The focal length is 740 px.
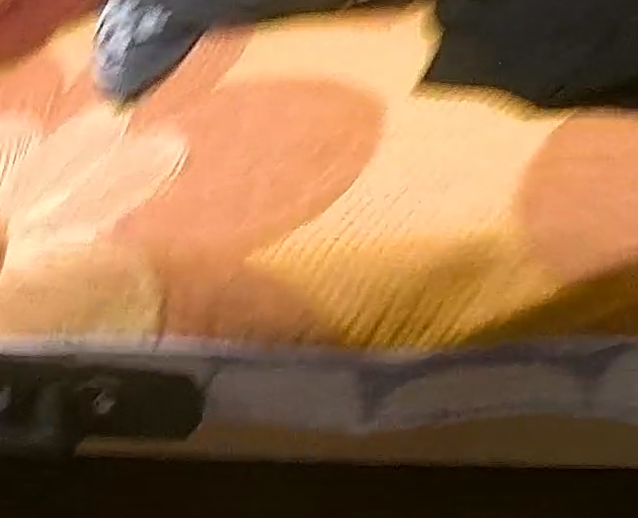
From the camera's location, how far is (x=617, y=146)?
1.176 feet

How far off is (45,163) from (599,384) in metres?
0.419

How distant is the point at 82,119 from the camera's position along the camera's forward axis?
1.826 ft

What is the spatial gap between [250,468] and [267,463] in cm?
2.0

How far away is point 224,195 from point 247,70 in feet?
0.407

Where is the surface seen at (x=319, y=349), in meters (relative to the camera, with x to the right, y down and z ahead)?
(0.000, 0.051, 0.409)

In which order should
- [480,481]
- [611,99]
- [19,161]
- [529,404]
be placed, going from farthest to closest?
[480,481], [19,161], [529,404], [611,99]

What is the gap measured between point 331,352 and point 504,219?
0.122 meters

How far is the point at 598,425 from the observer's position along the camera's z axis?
434mm

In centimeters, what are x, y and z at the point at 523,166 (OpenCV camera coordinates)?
(10.7, -5.2, 37.7)

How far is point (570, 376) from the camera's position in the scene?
40.5 centimetres

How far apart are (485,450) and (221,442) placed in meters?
0.200

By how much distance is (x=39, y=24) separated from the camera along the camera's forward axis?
657 millimetres

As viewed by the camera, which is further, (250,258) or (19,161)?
(19,161)

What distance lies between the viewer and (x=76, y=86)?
0.597m

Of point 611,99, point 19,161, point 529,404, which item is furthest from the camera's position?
point 19,161

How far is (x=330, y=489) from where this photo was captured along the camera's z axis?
2.370ft

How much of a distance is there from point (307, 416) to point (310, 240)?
135 millimetres

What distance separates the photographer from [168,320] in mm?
430

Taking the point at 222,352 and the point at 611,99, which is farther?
the point at 222,352

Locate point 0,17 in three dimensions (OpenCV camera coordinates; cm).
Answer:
(-30.2, -25.3, 65.2)

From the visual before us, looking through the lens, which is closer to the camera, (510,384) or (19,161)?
(510,384)

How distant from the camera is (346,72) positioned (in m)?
0.474
